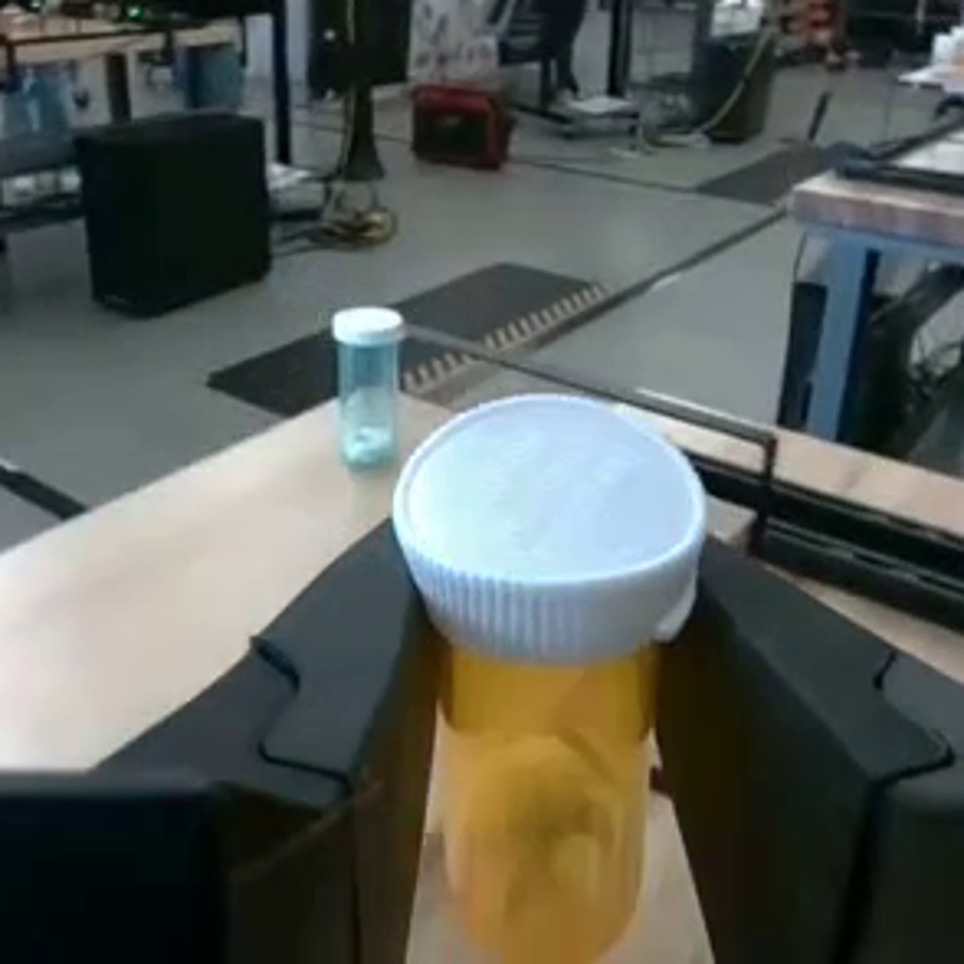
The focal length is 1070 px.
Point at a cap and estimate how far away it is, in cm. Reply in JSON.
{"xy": [552, 500], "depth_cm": 9.0}
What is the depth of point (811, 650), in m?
0.075
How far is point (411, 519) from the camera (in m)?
0.090
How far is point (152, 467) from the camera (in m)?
2.408
